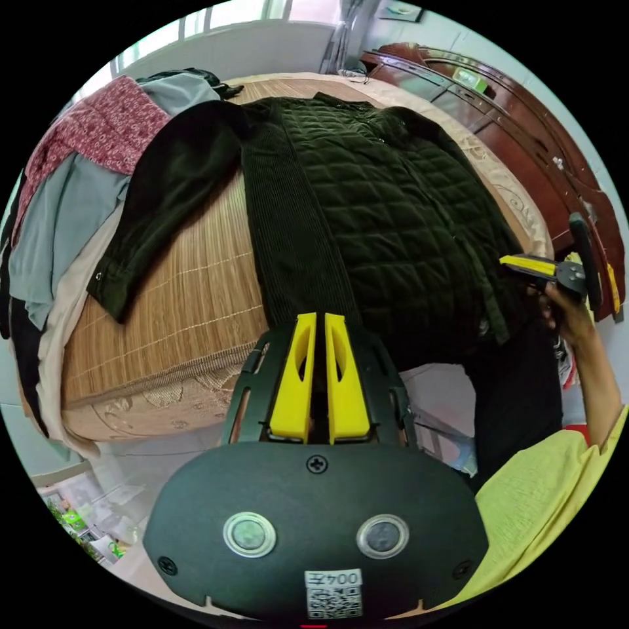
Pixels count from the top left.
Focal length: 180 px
Prompt: What distance is the spot at pixel (201, 294) from the camera at? A rough figure will do.
Response: 15 centimetres

Prompt: From the camera's viewpoint, is the spot at pixel (200, 325) closer in than the spot at pixel (429, 190)? Answer yes or no.
Response: Yes

Prompt: Find the distance between the spot at pixel (172, 403) and the camera. A rough figure will do.
Response: 13 centimetres

Prompt: Please compute the straight-line distance between the spot at pixel (201, 294) and the spot at pixel (394, 297). A rough figure will do.
Response: 18 centimetres

Prompt: Give me the range from the camera to the spot at pixel (381, 264). A rough figure will do.
Response: 17 centimetres

Prompt: Distance, the spot at pixel (200, 325) to the spot at pixel (172, 403)? A rough figure will do.
Response: 8 centimetres

Prompt: what depth is the spot at pixel (394, 297) at
A rough figure will do.
Response: 16 centimetres

Prompt: How far into the scene is the spot at pixel (218, 227), counting from the camera? A rough figure will do.
Response: 17 centimetres

